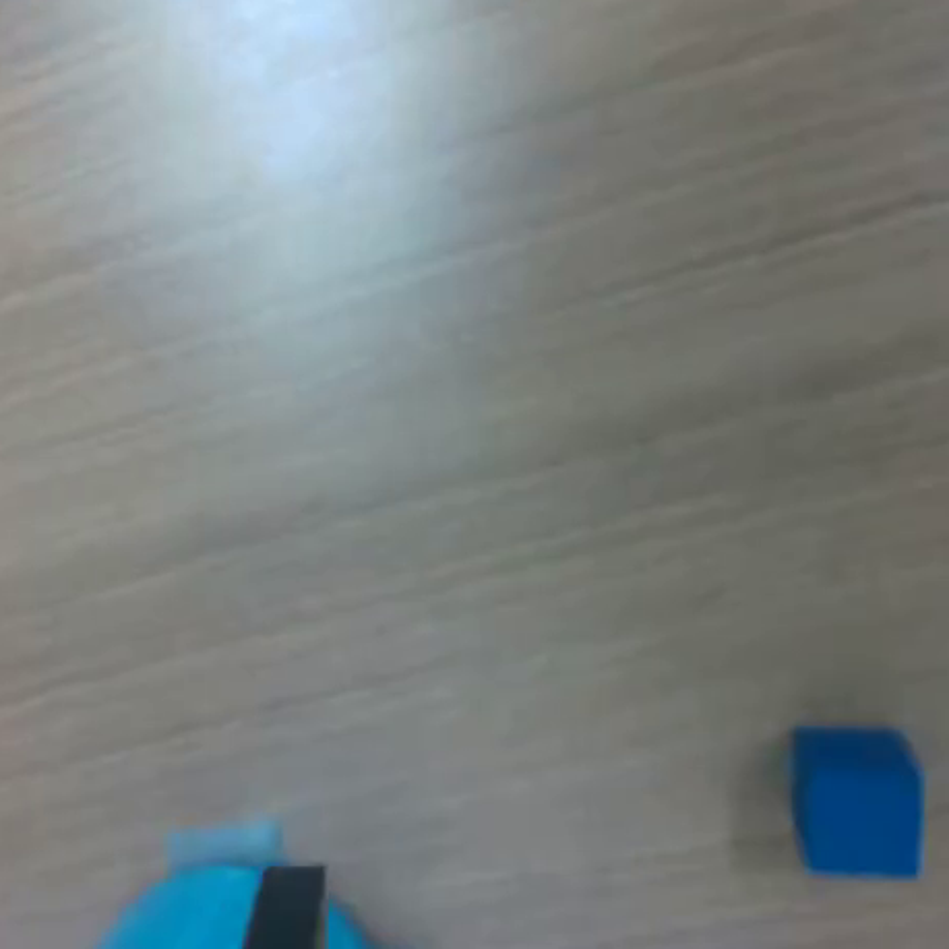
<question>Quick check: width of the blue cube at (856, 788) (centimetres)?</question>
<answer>2.9cm</answer>
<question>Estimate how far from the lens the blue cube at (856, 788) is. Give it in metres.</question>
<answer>0.291m</answer>
